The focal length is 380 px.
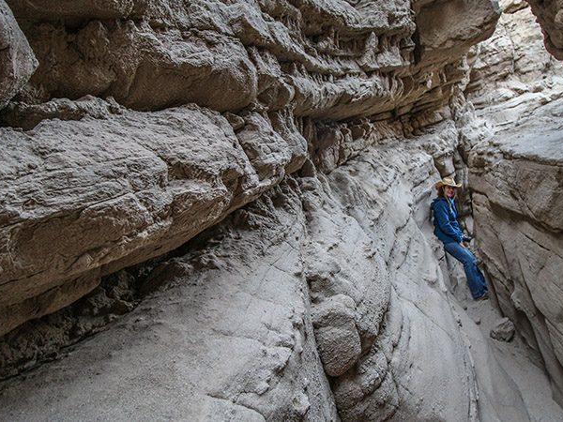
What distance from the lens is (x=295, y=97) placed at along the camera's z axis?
4694 mm

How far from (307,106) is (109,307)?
3.58 metres

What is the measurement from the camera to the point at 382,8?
6.84 meters

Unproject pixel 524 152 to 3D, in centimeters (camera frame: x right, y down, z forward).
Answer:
(376, -91, 548)

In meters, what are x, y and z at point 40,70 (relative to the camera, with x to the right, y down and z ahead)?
(-1.40, -0.82, 2.37)

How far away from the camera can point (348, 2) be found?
671 centimetres

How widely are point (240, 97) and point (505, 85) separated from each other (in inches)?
504

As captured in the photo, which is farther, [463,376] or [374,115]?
[374,115]

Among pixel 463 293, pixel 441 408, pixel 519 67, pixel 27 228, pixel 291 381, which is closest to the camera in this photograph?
pixel 27 228

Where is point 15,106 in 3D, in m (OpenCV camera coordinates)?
(-1.39, -0.55, 2.15)

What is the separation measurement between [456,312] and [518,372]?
1392mm

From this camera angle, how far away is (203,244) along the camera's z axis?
3.52 m

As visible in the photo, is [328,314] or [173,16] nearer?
[173,16]

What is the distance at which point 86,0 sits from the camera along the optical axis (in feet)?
7.56

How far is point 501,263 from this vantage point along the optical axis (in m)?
6.74

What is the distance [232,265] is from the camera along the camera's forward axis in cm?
333

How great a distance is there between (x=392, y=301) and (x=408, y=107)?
7.54 metres

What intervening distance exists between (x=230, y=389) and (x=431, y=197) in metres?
8.83

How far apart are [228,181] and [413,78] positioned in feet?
24.6

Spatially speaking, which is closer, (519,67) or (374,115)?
(374,115)

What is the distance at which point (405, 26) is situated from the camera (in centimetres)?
743

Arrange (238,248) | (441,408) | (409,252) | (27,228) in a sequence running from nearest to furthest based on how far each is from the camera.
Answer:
1. (27,228)
2. (238,248)
3. (441,408)
4. (409,252)

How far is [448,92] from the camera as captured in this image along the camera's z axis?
11.2 metres
